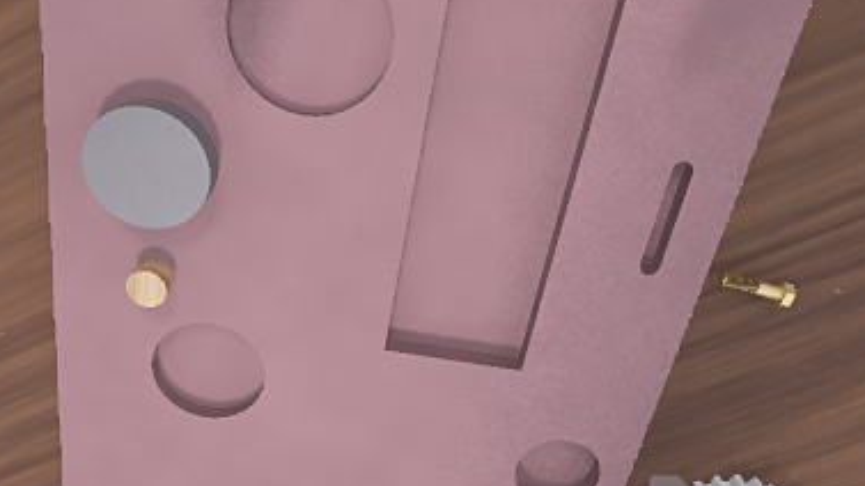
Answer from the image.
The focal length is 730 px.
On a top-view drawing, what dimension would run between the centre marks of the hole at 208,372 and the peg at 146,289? About 3.2 cm
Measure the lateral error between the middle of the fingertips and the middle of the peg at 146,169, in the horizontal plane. About 6.3 cm
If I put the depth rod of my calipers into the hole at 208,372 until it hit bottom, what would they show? About 0.5 cm
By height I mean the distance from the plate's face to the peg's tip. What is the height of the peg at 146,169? About 0.8 cm
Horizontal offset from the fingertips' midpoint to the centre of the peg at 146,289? About 6.2 cm
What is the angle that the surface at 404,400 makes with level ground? About 0 degrees
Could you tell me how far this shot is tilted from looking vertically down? About 23 degrees
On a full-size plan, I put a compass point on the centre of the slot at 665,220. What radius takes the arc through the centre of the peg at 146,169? About 13.0 cm
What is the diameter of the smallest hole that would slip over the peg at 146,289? About 1.0 cm
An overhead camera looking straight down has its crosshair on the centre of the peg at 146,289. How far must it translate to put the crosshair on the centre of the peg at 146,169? About 3.3 cm
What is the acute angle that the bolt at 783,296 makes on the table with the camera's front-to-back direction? About 71 degrees
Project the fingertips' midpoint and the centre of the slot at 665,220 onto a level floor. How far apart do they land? About 7.4 cm
